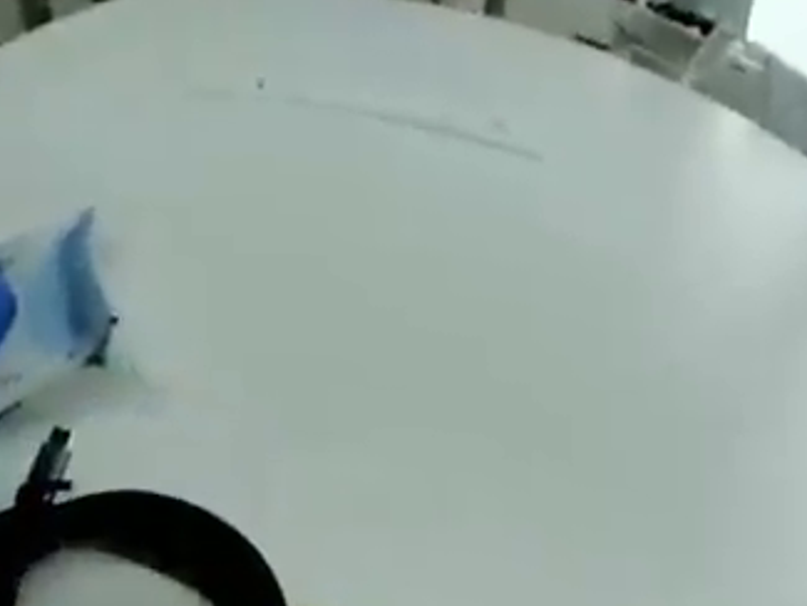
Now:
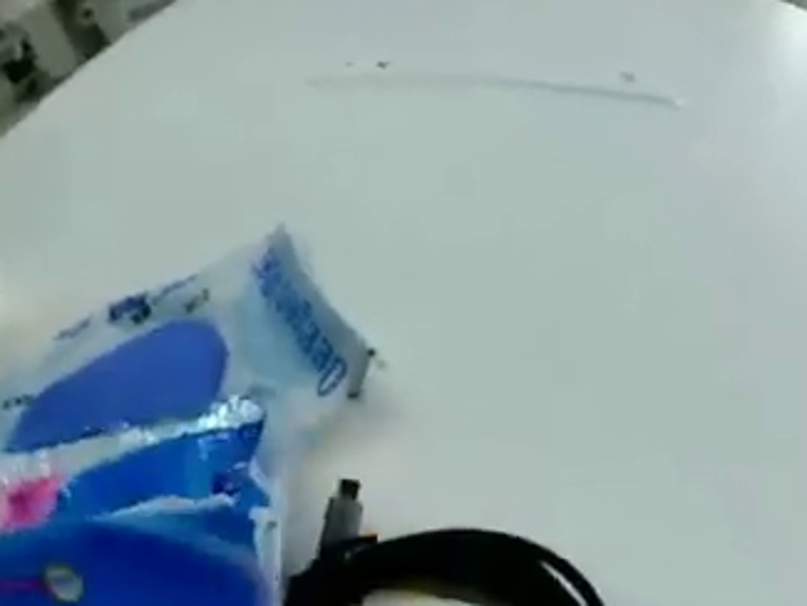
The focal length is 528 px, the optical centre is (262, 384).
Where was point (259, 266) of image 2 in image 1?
[62, 238]
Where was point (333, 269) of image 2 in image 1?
[132, 255]
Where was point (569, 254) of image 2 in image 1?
[362, 270]
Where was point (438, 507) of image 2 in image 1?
[152, 477]
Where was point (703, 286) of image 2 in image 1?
[503, 319]
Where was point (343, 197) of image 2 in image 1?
[168, 194]
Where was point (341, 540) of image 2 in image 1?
[40, 482]
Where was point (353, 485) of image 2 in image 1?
[64, 434]
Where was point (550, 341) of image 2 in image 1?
[310, 344]
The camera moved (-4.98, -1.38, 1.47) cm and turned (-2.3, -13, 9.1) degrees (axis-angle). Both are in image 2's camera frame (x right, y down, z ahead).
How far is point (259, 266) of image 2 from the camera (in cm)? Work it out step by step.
In image 1: (62, 238)
Lens distortion: too large to triangulate
Depth by eye ≈ 23.6 cm
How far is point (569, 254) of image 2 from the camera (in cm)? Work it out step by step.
In image 1: (362, 270)
Lens distortion: too large to triangulate
Depth by eye ≈ 20.3 cm
